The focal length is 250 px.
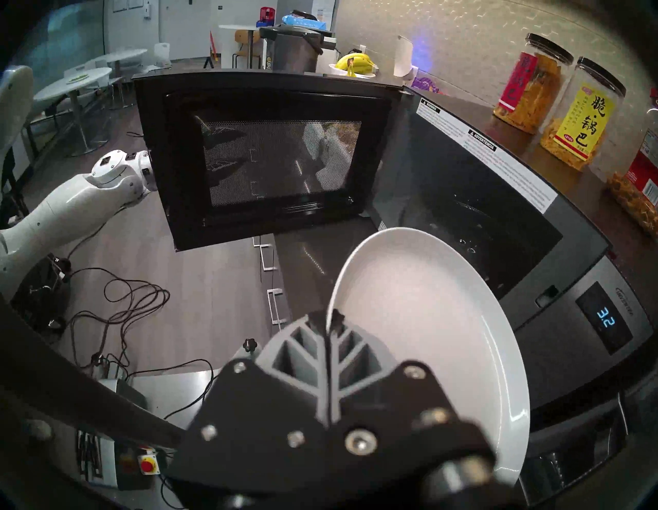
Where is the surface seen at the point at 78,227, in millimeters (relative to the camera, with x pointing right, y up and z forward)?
(-431, 39, 363)

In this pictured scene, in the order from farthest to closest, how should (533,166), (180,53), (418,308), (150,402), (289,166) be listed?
1. (180,53)
2. (150,402)
3. (289,166)
4. (533,166)
5. (418,308)

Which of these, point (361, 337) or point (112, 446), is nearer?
point (361, 337)

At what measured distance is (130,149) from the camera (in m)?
2.245

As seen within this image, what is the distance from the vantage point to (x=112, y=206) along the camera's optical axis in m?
0.407

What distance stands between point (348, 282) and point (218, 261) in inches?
58.68

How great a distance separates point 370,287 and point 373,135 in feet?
1.275

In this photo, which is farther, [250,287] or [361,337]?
[250,287]

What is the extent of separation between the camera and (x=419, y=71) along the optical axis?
33.64 inches

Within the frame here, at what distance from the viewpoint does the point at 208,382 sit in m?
0.969

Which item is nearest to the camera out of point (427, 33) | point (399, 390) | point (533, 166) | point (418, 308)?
point (399, 390)

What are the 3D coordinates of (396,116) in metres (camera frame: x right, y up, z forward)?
(0.133, 0.251, 0.451)

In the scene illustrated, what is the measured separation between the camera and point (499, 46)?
21.21 inches

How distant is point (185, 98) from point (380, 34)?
120.5cm

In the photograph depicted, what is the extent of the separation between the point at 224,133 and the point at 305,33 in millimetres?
1014

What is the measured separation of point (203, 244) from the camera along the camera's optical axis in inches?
18.21

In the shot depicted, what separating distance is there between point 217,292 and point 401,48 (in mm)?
1406

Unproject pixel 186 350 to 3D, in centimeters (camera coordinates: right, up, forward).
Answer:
(-65.2, -47.5, 110.4)

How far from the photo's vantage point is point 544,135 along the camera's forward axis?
1.158ft

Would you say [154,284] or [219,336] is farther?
[154,284]

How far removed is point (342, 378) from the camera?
0.264 ft

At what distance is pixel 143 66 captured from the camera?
3.090 meters

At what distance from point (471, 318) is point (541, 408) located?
0.157m
